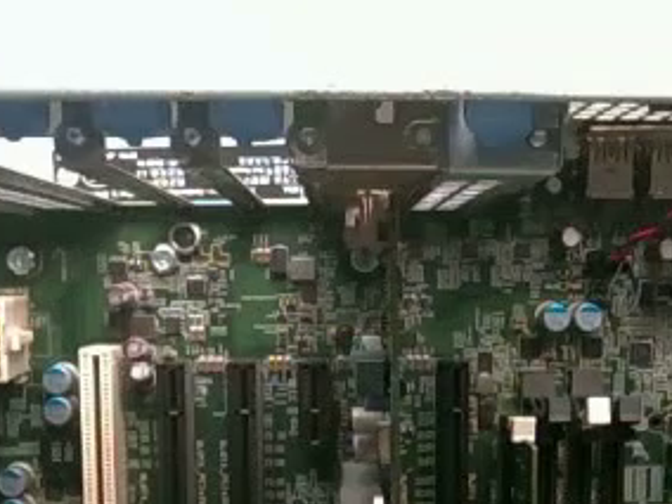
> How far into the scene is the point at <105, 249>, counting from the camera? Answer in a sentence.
It's about 278 millimeters away.
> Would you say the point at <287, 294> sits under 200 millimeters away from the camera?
No.
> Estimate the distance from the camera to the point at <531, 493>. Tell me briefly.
About 247 millimeters.
